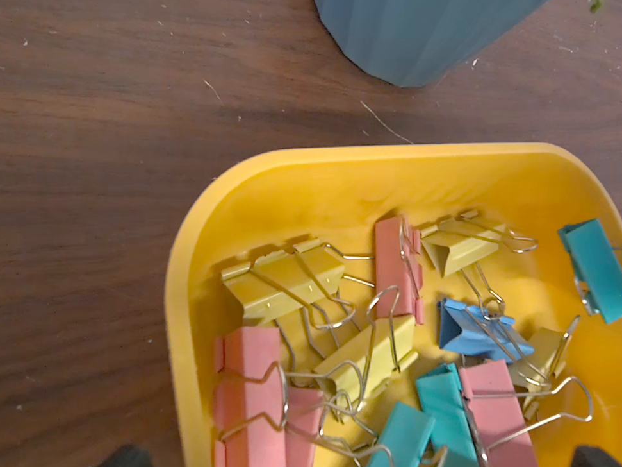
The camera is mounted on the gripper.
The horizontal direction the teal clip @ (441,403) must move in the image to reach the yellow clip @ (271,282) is left.
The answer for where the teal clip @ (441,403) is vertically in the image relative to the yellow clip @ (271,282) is down.
